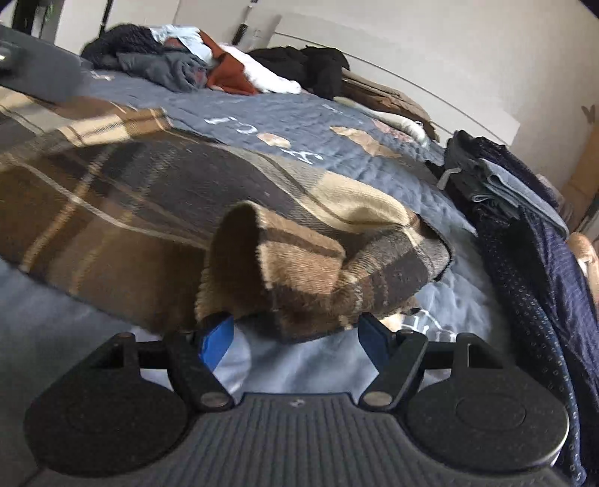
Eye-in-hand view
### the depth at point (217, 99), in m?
Around 0.559m.

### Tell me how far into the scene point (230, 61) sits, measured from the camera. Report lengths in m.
Looks like 0.606m.

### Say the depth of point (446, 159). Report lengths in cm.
Its depth is about 67.3cm.

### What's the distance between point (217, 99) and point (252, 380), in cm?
Somewhere around 62.2cm.

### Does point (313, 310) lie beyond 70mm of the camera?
yep

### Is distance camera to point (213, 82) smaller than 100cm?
yep

